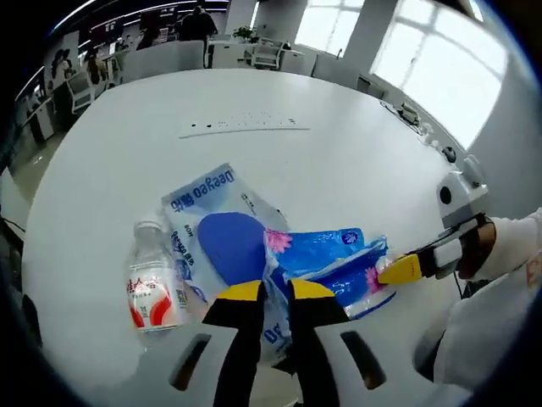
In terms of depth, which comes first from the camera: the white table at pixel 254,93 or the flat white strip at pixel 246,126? the flat white strip
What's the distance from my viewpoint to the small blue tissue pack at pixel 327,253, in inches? around 7.2 inches
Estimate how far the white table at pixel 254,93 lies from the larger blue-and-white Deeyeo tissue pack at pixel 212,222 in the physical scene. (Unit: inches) around 18.0 inches
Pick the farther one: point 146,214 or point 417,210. point 417,210
